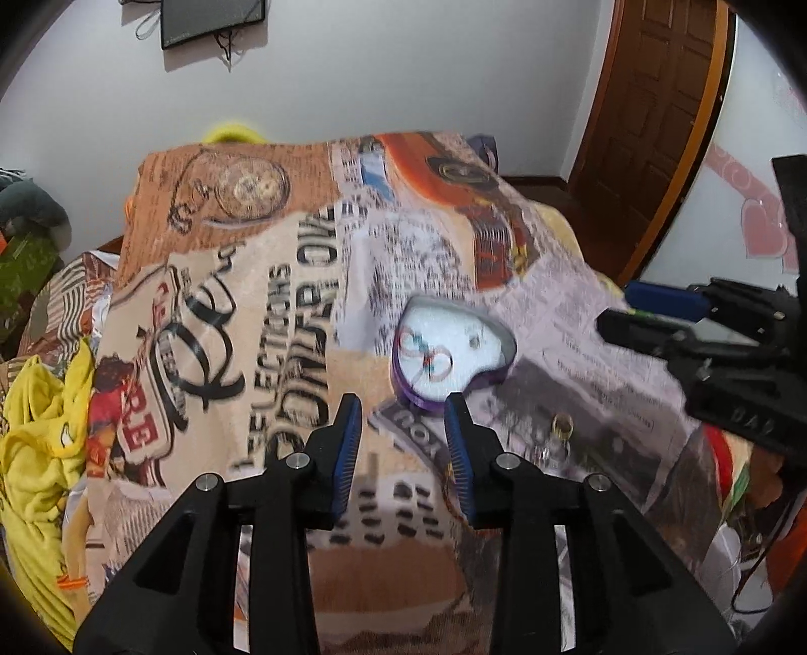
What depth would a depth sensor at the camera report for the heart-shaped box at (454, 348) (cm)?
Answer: approximately 23.9 cm
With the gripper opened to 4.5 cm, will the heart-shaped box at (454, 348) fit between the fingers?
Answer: no
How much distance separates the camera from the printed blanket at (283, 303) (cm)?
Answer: approximately 27.3 cm
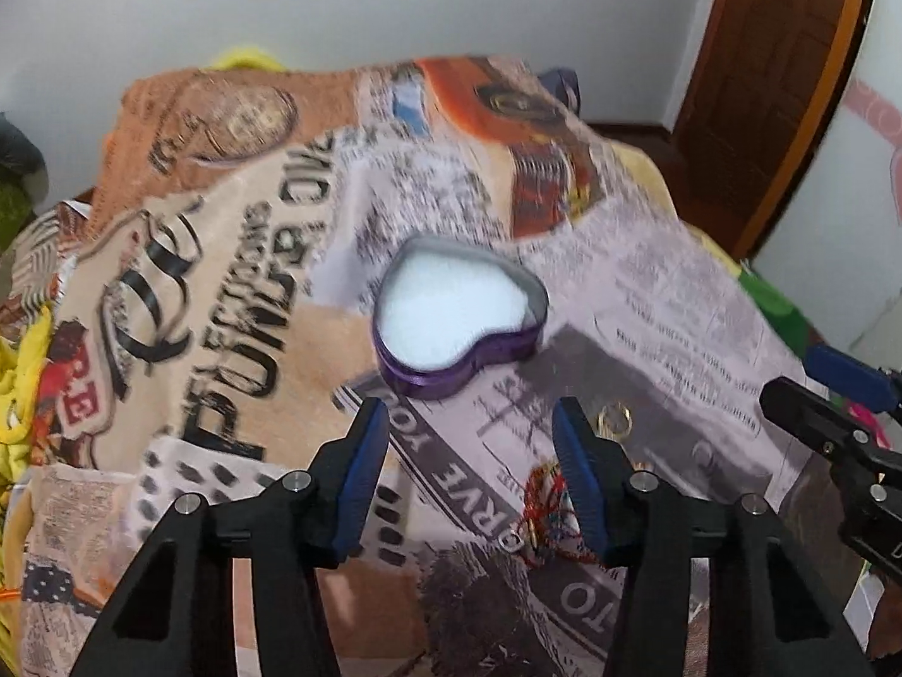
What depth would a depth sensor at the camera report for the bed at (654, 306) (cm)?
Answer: approximately 25.6 cm
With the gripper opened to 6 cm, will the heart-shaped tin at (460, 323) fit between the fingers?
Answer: no
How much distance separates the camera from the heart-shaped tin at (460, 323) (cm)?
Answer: approximately 21.0 cm
